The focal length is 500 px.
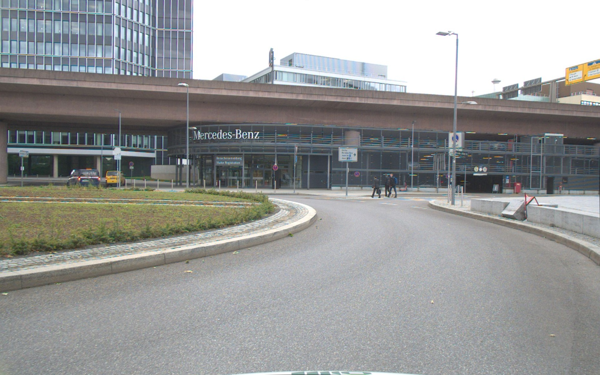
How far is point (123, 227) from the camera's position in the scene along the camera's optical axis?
1079 centimetres

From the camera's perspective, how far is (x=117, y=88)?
5564 centimetres

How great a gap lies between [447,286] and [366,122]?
60.2m

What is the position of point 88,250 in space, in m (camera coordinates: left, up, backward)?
(3.60, -1.05, -8.39)

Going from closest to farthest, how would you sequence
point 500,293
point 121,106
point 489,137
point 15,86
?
point 500,293 < point 15,86 < point 121,106 < point 489,137

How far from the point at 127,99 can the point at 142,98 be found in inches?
71.5

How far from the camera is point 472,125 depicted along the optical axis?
70333mm

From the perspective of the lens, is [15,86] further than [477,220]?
Yes

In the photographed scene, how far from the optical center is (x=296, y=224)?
43.1 feet

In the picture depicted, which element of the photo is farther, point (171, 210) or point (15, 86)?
point (15, 86)

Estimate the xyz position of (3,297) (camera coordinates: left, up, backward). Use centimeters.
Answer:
(355, -127, -595)

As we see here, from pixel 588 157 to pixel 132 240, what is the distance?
73526mm

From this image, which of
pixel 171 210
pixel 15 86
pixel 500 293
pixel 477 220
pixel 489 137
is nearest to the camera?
pixel 500 293

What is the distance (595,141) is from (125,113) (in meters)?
70.4

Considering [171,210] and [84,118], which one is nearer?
[171,210]

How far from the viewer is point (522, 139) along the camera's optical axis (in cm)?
7195

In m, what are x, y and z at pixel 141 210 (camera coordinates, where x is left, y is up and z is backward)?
(4.56, -0.70, -14.10)

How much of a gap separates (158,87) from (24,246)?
51628 millimetres

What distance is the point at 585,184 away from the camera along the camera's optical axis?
2723 inches

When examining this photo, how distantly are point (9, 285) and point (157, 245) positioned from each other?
3.32 m

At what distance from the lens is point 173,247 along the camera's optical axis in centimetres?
933

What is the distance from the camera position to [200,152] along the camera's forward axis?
6128cm

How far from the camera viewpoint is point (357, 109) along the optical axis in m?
66.1
